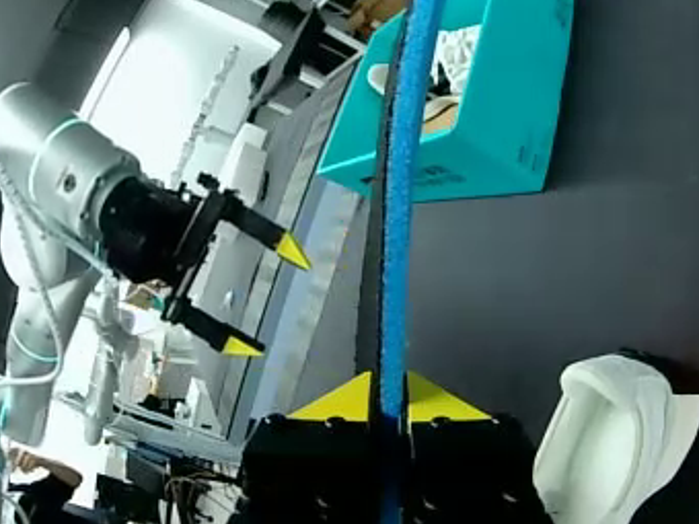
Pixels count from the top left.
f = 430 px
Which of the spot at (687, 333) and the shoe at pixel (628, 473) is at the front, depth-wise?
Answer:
The shoe at pixel (628, 473) is closer.
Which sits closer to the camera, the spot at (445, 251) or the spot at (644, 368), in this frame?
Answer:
The spot at (644, 368), it seems.
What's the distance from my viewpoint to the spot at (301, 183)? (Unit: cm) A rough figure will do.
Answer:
The camera is 135 centimeters from the spot at (301, 183).
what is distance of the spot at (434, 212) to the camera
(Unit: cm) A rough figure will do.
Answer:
It's 62 centimeters away.
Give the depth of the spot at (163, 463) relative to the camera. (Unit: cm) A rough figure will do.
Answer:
Maybe 210 centimeters.
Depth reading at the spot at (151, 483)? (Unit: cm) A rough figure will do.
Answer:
The depth is 192 centimeters.
